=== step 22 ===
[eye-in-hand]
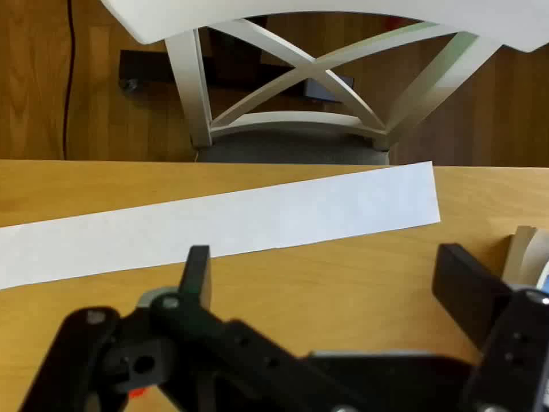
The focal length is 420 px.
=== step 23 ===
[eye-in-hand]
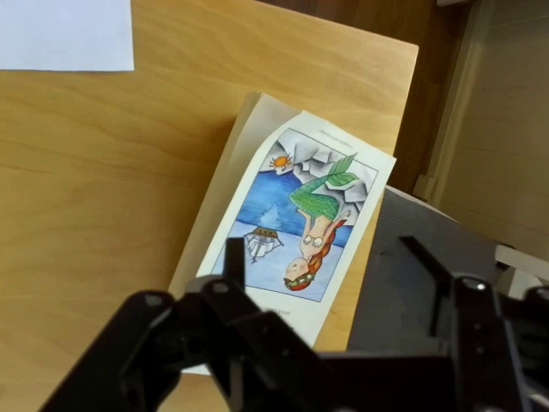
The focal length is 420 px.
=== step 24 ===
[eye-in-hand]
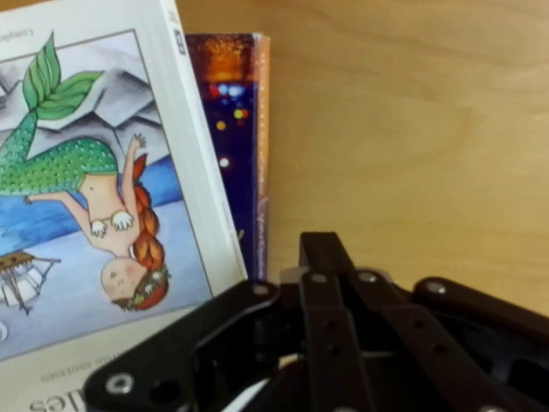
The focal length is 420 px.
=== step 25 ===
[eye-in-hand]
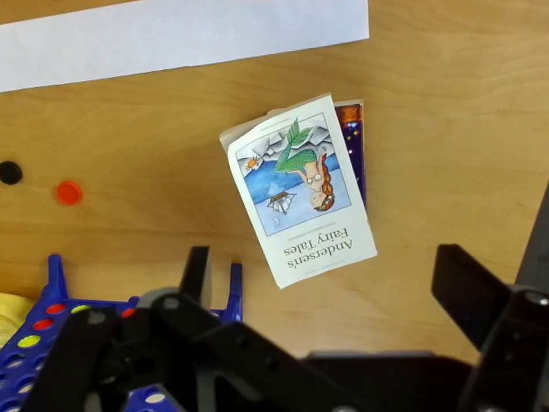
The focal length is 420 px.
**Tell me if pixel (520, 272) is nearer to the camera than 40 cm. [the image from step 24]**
yes

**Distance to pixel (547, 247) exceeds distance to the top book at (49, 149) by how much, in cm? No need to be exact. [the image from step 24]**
Roughly 9 cm.

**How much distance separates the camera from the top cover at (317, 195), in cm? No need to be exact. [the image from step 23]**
Around 30 cm.

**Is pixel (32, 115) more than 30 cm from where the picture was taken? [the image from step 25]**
yes

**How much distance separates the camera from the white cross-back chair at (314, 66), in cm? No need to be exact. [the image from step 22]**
It's roughly 56 cm from the lens.

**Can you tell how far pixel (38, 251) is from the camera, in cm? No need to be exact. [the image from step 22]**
That's 49 cm.

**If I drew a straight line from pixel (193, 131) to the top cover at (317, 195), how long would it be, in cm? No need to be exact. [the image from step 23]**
Best guess: 11 cm.

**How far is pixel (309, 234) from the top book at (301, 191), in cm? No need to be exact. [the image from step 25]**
The distance is about 5 cm.

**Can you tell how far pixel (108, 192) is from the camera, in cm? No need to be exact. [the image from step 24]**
Estimated at 16 cm.

